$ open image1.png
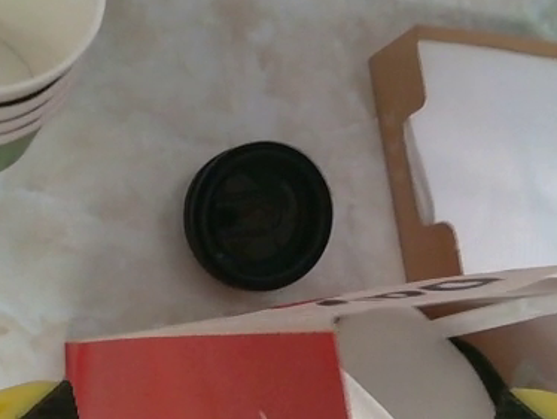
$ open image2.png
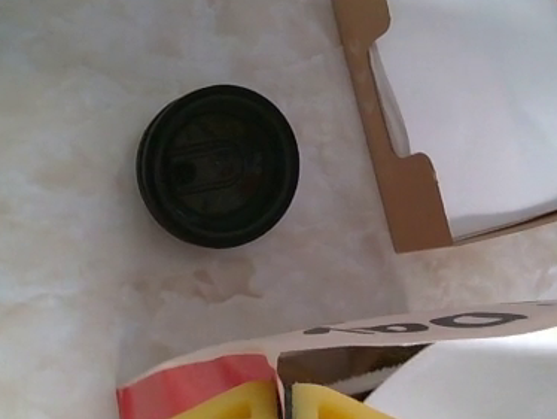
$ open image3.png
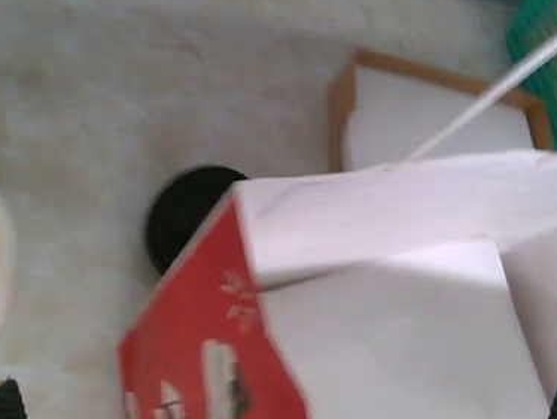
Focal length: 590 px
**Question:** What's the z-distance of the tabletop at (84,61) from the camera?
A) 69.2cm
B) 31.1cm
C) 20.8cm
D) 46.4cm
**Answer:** D)

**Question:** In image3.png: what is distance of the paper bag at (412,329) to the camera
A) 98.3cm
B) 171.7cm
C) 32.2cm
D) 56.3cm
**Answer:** C)

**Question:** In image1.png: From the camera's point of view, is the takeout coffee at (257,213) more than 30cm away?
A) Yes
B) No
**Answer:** A)

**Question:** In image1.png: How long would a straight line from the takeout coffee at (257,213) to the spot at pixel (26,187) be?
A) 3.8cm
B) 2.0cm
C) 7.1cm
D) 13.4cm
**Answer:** D)

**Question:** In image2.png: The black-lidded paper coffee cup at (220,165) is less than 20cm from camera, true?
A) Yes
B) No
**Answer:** B)

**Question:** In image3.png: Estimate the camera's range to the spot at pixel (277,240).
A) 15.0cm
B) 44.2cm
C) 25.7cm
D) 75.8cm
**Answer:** C)

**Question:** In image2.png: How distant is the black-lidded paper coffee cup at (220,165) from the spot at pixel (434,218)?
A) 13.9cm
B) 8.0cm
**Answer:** A)

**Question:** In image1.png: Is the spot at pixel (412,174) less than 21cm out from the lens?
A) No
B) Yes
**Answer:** A)

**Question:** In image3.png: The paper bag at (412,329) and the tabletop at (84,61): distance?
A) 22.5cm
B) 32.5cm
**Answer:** B)

